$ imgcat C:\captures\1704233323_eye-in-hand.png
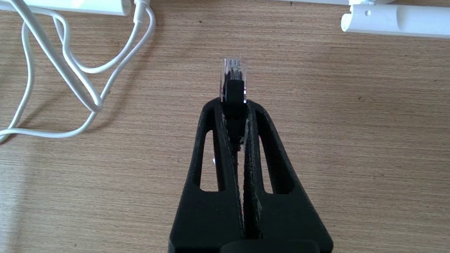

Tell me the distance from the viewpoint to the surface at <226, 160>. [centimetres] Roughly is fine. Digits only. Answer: 10
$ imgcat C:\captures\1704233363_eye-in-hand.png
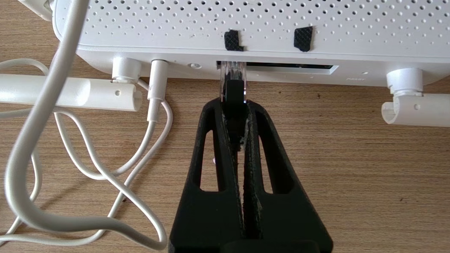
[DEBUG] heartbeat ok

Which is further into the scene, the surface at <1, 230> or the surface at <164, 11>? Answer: surface at <1, 230>
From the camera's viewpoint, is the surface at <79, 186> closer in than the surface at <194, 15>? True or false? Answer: False
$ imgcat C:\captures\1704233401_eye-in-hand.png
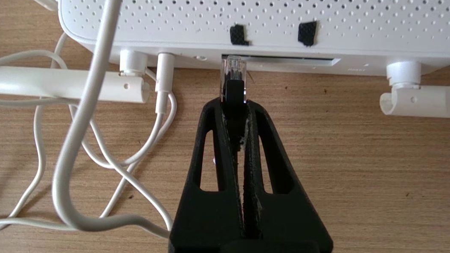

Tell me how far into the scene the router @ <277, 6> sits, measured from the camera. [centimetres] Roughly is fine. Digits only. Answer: 12
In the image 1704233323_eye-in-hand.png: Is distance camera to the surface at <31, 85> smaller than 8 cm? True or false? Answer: False
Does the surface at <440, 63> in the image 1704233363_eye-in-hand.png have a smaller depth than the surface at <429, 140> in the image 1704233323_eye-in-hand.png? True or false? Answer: True
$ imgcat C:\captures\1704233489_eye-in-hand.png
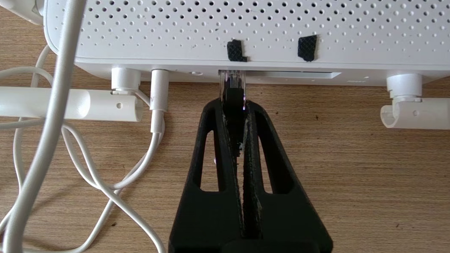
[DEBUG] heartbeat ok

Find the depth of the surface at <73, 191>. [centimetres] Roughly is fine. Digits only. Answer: 15
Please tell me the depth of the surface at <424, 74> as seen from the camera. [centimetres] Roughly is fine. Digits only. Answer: 13
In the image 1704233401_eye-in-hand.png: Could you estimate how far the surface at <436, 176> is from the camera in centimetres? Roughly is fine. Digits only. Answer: 15
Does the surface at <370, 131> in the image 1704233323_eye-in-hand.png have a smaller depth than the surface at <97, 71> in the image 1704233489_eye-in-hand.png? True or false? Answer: False
